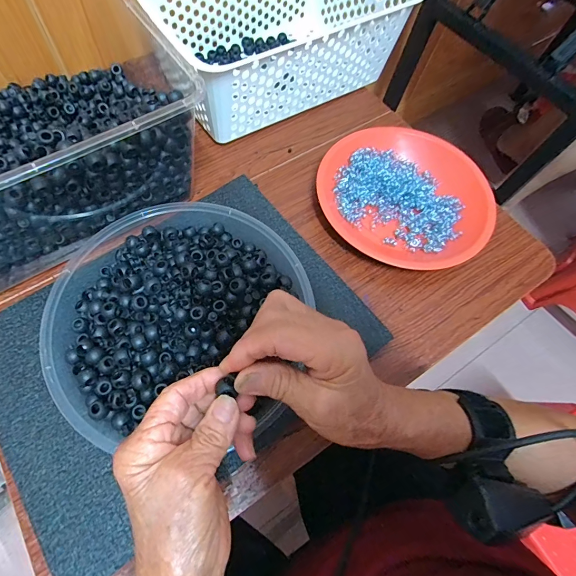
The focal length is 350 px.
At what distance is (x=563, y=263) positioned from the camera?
0.926 meters

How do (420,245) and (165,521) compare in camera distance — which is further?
(420,245)

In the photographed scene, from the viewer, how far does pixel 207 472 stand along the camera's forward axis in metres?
0.197

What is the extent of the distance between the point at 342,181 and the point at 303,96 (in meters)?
0.133

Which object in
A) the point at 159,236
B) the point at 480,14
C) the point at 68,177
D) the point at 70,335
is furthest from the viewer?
the point at 480,14

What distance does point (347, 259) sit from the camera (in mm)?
396

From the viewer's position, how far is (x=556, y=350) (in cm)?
96.5

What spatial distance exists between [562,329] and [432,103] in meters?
0.783

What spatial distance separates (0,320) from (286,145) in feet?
1.245

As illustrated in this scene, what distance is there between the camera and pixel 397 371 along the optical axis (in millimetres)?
352

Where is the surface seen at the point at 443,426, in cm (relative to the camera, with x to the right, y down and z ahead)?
(10.3, 9.2, 24.9)

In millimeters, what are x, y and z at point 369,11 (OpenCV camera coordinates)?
(109, -382, 490)

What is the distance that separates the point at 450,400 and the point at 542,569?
0.359 feet

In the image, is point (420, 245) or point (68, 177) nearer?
point (68, 177)

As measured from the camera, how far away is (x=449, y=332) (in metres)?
0.375

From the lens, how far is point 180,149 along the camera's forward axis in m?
0.321

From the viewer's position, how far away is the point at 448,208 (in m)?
0.422

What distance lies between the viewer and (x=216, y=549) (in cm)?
19.1

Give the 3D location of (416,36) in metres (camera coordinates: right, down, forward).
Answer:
(0.254, -0.509, 0.728)

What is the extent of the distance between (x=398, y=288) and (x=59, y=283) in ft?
1.106

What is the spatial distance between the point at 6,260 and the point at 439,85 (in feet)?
4.193

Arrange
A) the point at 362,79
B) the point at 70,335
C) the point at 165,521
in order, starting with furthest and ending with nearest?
the point at 362,79
the point at 70,335
the point at 165,521

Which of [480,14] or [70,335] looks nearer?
[70,335]
